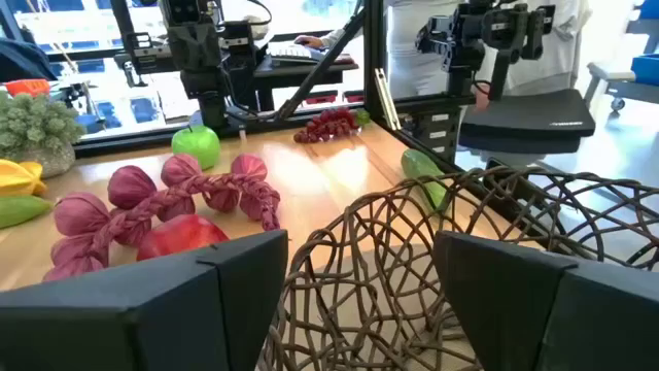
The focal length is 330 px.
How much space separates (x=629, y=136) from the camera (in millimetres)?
2007

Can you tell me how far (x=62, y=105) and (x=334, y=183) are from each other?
0.499 meters

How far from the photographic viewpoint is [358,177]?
0.520 meters

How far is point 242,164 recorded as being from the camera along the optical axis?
0.447m

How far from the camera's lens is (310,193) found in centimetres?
48.6

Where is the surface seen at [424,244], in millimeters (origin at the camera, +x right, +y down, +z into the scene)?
(99, 60, 358)

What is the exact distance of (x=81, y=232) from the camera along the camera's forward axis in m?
0.341

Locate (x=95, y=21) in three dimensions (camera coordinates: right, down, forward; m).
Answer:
(-1.517, -1.075, 2.111)

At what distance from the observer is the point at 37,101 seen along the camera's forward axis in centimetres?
54.3

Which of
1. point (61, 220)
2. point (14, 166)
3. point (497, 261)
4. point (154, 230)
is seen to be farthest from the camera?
point (14, 166)

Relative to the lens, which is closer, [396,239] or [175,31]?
[396,239]

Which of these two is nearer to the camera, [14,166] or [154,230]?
[154,230]

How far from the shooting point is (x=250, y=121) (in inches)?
29.43

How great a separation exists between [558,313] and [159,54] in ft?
1.953

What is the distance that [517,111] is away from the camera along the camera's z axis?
201.4 centimetres

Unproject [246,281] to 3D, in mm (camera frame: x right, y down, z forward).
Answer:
(-18, 19, 70)

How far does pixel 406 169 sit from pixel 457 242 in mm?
428

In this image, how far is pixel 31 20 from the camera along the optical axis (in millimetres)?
2048

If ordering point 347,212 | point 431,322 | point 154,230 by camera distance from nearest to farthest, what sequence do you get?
point 347,212 < point 431,322 < point 154,230

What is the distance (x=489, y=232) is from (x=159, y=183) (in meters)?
0.502

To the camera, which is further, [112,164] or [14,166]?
[112,164]

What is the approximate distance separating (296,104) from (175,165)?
384mm

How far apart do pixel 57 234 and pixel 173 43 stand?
1.014 ft
